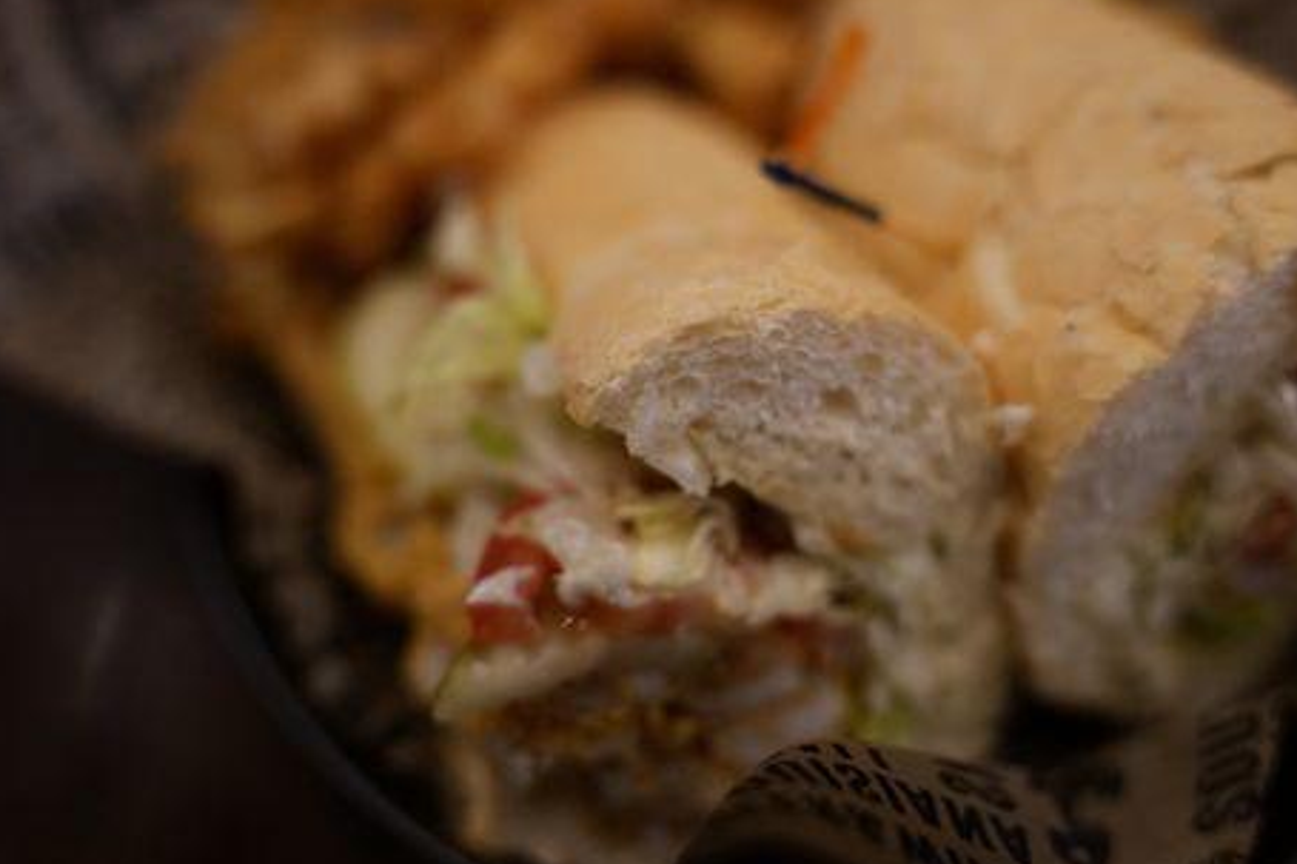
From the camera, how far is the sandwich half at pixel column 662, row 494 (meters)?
0.34 m.
